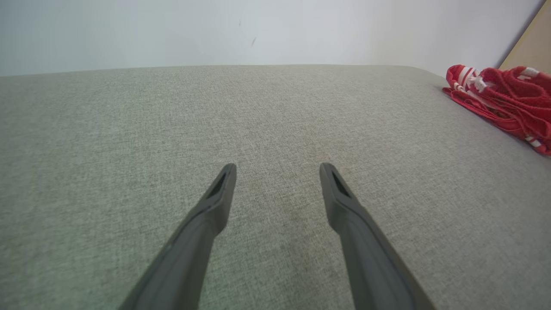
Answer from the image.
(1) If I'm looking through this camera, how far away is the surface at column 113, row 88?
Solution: 21.4 centimetres.
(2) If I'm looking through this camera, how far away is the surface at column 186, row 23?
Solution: 41.3 centimetres.
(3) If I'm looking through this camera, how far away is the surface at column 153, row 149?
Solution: 15.2 centimetres.
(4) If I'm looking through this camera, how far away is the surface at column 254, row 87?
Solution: 26.3 centimetres.
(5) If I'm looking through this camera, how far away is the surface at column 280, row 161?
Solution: 16.3 centimetres.
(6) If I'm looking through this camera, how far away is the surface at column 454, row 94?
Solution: 33.2 centimetres.
